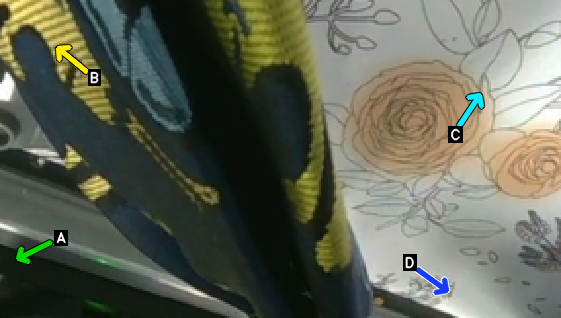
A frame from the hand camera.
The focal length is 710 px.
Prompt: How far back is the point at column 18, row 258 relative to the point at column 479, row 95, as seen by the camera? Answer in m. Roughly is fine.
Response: 0.04 metres

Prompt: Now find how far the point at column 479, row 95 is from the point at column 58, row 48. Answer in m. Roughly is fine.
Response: 0.13 metres

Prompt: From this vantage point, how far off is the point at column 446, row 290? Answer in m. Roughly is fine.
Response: 0.24 metres

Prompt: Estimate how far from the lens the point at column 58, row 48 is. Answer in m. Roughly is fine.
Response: 0.08 metres

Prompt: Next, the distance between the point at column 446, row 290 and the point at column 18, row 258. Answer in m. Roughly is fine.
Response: 0.14 metres

